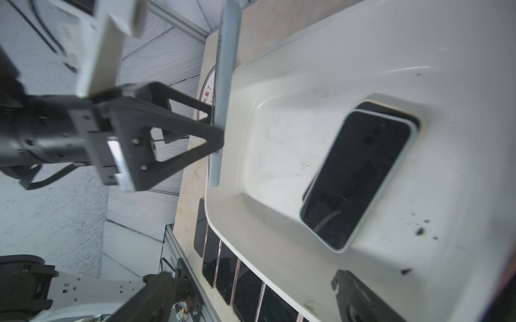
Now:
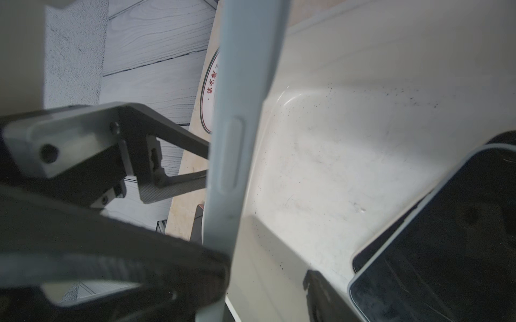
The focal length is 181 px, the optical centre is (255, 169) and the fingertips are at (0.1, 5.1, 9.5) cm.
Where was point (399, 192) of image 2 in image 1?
[324, 149]
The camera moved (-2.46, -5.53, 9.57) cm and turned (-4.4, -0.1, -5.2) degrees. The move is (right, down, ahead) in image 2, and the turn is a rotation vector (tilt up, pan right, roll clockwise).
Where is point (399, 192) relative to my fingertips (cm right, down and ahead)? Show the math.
Same point in image 1: (324, 149)
Lens distortion: small
Corrected for the turn = (324, 149) rotated by (4.4, 0.1, 5.2) degrees = (327, 141)
Shift in x = 327 - 399 = -72 px
Pixels from centre = 327 - 255 = 72 px
Depth = (focal length * move right - pixels from centre * move ahead) / shift = (181 * (-2.46) - 72 * 9.57) / (-72) = (-445.26 - 689.04) / (-72) = -1134.3 / (-72) = 15.8 cm
Right of the camera = (x - centre x) * depth / focal length = (399 - 255) * 15.8 / 181 = 12.6 cm
Down from the camera = (y - centre y) * depth / focal length = (192 - 169) * 15.8 / 181 = 2.0 cm
Offset = (right, down, depth) - fingertips = (12.6, 2.0, 15.8) - (0.1, 5.1, 9.5) = (12.5, -3.1, 6.3) cm
Is that point where the fingertips would close? no
